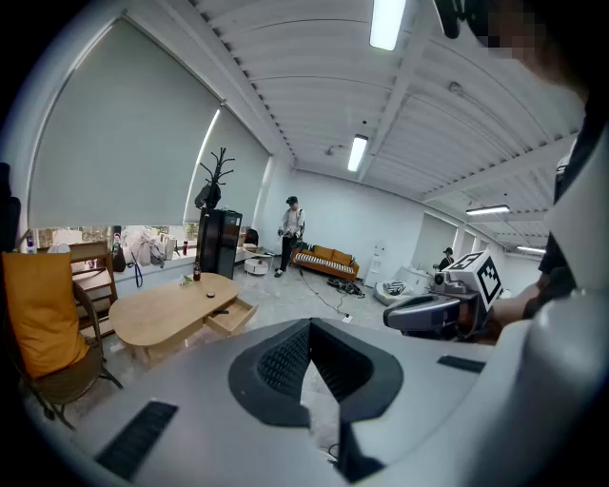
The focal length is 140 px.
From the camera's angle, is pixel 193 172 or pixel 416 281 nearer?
pixel 193 172

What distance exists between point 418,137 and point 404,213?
2.403 metres

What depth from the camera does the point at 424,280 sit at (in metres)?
3.115

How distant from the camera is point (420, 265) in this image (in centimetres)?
351.7

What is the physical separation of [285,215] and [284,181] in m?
1.361

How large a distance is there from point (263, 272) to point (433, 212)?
4869mm

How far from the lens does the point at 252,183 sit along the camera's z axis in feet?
8.910

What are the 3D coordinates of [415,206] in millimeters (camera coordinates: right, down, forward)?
(3104, -1091, 3487)

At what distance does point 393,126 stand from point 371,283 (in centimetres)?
346.5

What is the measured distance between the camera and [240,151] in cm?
207.5

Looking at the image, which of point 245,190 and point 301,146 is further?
point 301,146

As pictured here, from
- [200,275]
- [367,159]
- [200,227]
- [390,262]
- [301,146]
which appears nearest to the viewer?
[200,275]

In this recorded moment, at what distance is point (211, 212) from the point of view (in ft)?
4.720

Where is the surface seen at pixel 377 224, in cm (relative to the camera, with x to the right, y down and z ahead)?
(192.3, -57.1, 369.3)

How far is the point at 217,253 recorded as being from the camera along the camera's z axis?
5.318ft

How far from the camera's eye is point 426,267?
3510mm

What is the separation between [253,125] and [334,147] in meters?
1.520

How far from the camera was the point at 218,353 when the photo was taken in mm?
61

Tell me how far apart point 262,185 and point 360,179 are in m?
2.520

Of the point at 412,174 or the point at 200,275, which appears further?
the point at 412,174

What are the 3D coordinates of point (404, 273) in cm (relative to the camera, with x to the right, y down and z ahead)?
(263.6, 77.8, 340.7)

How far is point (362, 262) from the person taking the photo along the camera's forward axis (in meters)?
3.811

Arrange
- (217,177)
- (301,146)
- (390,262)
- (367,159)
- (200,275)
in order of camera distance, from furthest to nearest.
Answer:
1. (390,262)
2. (301,146)
3. (367,159)
4. (217,177)
5. (200,275)
